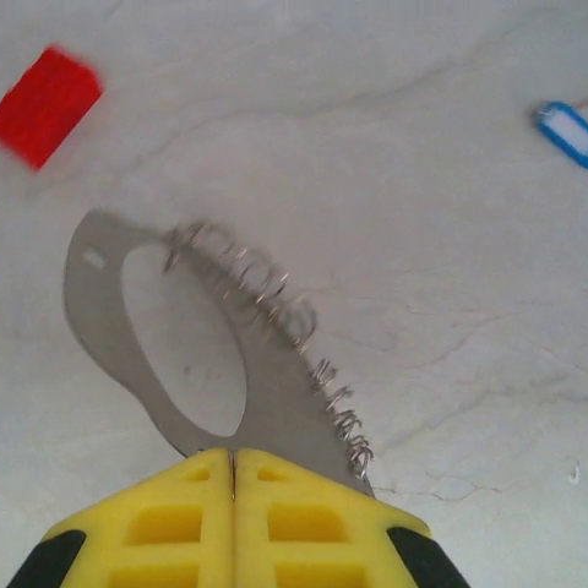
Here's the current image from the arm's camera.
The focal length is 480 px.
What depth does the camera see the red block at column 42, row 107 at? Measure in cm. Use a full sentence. The red block at column 42, row 107 has a depth from the camera of 25.7 cm.
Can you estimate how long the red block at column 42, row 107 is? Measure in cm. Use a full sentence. The object referred to as the red block at column 42, row 107 is roughly 6.4 cm long.
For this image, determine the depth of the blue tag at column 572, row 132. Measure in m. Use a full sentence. The blue tag at column 572, row 132 lies at roughly 0.269 m from the camera.
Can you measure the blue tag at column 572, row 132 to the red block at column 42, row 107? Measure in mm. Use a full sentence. The distance separating the blue tag at column 572, row 132 and the red block at column 42, row 107 is roughly 296 mm.
